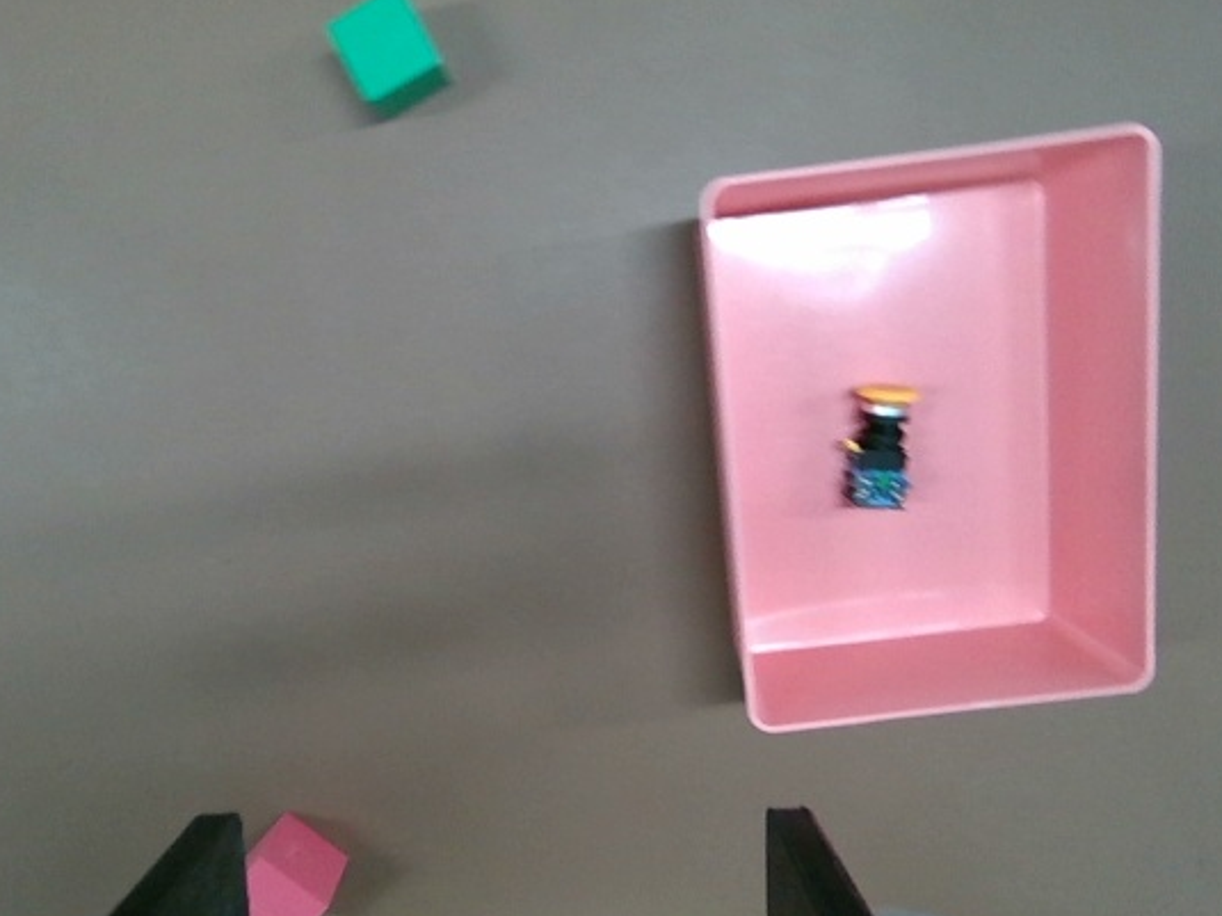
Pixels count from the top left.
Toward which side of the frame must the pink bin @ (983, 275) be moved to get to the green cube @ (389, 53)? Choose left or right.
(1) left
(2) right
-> 1
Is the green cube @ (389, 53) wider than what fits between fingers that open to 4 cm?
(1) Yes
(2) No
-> 1
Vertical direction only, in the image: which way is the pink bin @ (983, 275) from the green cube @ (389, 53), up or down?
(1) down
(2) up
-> 1
